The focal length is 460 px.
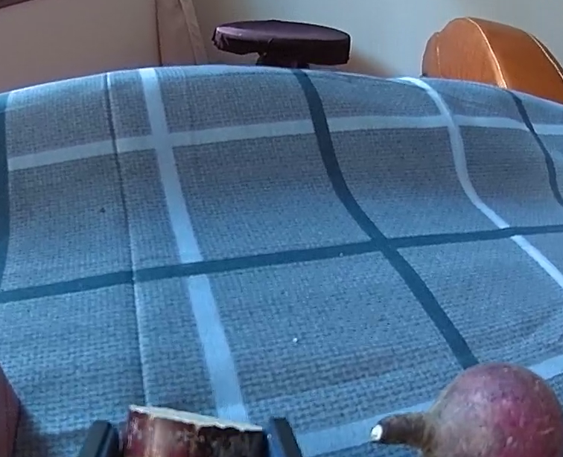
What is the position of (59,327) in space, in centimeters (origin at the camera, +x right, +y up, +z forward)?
(-9.5, -4.1, 17.6)

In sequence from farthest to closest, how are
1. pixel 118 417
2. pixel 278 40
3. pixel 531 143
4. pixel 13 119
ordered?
pixel 278 40
pixel 531 143
pixel 13 119
pixel 118 417

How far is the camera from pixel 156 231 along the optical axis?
0.792 feet

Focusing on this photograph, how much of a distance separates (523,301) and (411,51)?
7.649 ft

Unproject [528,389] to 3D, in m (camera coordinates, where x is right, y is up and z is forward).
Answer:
(0.073, -0.041, 0.110)

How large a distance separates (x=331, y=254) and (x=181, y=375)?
108 mm

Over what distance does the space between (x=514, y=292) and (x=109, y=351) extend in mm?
208

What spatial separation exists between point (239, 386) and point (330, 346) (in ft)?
0.14

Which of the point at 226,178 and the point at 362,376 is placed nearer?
the point at 362,376

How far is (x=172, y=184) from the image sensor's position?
269 millimetres

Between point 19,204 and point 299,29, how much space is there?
1.98m

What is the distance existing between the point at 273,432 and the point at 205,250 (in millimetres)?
138

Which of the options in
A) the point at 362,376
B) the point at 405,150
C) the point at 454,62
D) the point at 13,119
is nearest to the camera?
the point at 362,376

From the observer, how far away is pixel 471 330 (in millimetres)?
199

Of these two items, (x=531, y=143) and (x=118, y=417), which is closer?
(x=118, y=417)

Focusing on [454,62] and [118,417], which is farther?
[454,62]

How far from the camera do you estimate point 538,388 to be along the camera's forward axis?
11.2cm

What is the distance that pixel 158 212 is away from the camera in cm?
25.5

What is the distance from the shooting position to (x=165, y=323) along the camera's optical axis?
0.18m

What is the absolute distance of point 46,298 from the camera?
0.628ft

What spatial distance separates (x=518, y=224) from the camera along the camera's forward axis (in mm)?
296

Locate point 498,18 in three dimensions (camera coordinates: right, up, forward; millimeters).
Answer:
(1174, 1137, 2022)

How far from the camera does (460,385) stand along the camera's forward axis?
12.2 centimetres
